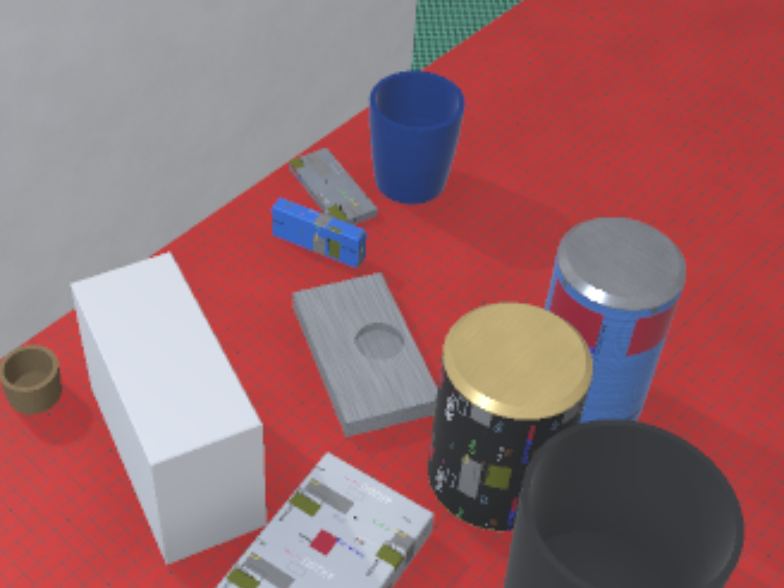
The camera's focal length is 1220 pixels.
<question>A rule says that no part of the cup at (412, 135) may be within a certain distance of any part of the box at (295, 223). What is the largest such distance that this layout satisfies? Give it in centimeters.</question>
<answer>5</answer>
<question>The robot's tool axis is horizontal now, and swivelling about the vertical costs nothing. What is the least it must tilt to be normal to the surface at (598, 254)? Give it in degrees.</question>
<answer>90</answer>
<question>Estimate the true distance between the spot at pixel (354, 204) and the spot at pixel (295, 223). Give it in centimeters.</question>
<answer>5</answer>
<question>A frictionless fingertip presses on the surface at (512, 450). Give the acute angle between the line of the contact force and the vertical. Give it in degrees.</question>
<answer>90</answer>
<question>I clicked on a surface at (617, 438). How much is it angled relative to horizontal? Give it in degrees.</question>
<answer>88</answer>
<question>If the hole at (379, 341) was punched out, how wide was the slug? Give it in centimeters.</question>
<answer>3</answer>
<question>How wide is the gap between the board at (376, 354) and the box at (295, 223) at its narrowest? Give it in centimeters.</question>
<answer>2</answer>
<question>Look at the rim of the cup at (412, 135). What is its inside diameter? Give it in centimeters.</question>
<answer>6</answer>
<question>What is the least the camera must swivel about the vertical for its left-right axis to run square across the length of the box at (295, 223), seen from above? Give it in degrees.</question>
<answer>68</answer>
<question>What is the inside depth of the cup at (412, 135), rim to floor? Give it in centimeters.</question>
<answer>7</answer>
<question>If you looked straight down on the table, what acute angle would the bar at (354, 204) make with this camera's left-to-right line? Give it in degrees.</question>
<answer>59</answer>
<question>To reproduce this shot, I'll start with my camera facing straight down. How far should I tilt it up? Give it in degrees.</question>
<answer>42</answer>
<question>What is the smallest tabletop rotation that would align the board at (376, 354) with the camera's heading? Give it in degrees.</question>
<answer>24</answer>
